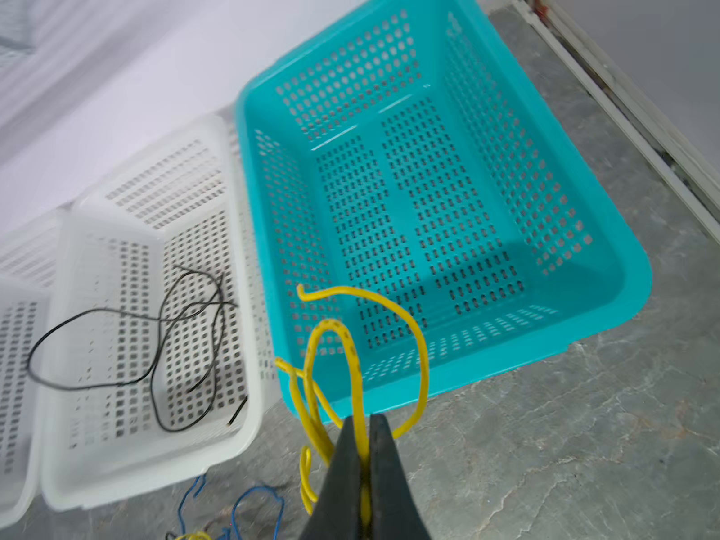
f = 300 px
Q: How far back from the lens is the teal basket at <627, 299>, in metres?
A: 0.179
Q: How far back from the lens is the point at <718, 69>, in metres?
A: 0.248
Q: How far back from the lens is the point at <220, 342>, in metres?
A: 0.391
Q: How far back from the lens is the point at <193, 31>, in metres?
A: 0.335
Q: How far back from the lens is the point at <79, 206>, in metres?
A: 0.411
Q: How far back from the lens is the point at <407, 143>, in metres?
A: 0.373
